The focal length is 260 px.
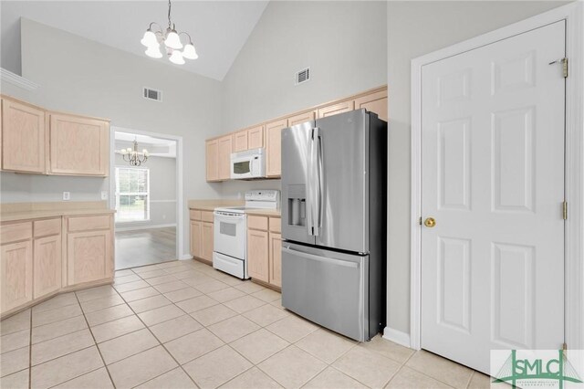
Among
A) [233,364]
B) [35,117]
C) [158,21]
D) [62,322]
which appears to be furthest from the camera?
[158,21]

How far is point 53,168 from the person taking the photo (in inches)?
137

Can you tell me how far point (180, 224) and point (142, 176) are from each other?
5.42m

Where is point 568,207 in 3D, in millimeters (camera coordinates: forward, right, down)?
(1497, 1574, 75)

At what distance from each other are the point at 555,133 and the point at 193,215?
16.2ft

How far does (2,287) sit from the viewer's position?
2553 mm

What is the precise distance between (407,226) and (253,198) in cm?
293

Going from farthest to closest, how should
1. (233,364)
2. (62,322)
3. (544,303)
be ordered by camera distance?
(62,322) > (233,364) > (544,303)

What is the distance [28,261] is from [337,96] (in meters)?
4.07

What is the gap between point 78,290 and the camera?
345 centimetres

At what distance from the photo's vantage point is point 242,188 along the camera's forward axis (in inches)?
197

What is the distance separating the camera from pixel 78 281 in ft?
11.3

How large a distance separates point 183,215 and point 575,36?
529cm

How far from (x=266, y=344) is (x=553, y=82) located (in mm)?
2650

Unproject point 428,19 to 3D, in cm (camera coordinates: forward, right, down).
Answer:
(203, 105, -135)

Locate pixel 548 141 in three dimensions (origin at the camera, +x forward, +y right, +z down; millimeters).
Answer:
(1559, 1520, -316)

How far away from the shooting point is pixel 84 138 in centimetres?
374

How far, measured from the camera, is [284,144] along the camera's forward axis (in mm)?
2803

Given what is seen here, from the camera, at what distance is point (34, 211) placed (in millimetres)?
3457

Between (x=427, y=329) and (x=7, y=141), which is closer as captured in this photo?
(x=427, y=329)

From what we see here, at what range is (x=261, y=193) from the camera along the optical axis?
14.6 ft

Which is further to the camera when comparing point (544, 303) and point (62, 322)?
point (62, 322)
